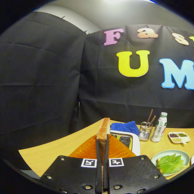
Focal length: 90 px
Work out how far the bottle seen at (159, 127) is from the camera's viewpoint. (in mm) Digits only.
343
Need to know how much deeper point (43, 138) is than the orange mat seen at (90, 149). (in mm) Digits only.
563
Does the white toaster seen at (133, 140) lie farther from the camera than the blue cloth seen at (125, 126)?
no
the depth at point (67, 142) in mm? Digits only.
386
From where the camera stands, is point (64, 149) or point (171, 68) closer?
point (64, 149)
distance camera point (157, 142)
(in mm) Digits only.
348
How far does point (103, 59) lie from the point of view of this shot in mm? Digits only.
847
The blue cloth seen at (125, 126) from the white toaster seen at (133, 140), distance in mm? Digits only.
284
